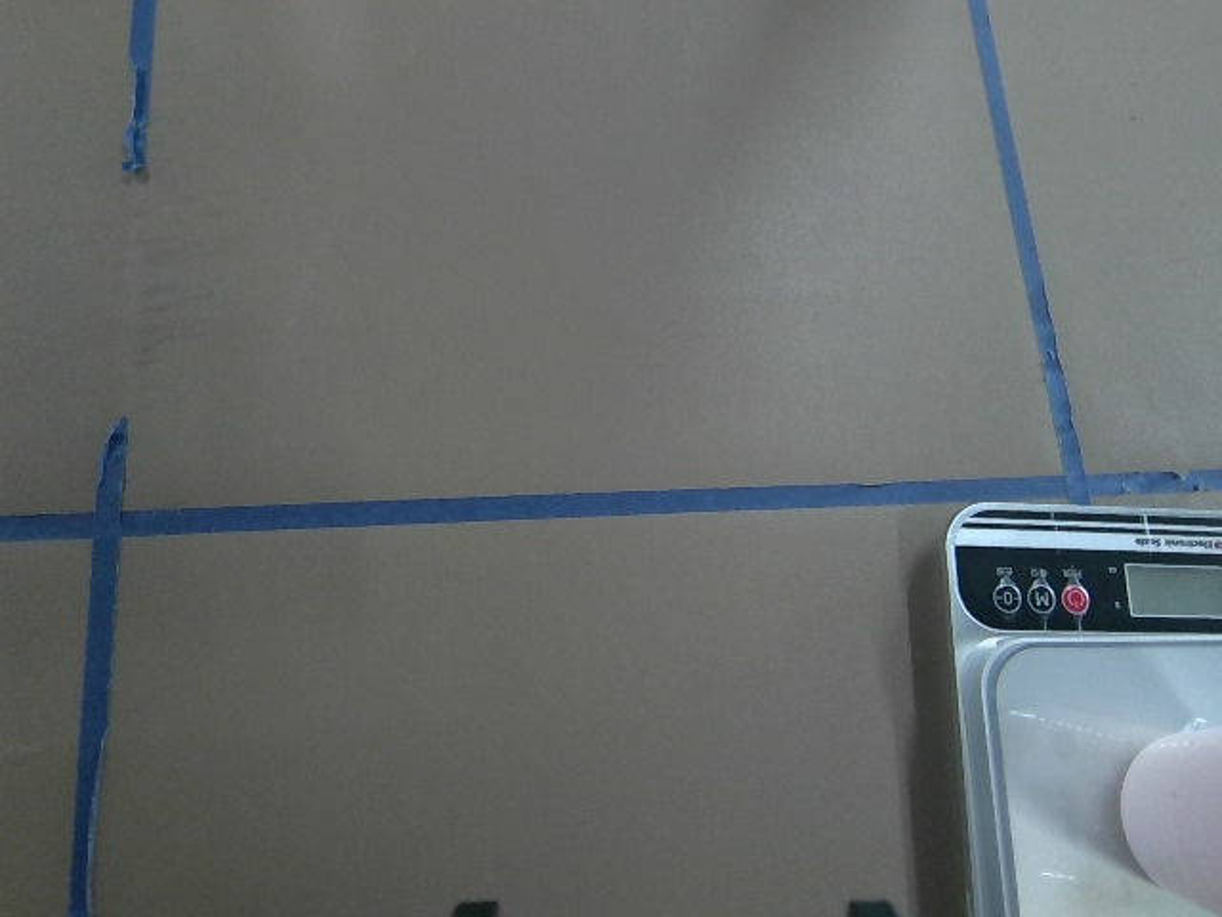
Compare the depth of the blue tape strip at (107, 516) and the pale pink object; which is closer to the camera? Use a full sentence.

Of the blue tape strip at (107, 516) and the pale pink object, the camera is closer to the pale pink object.

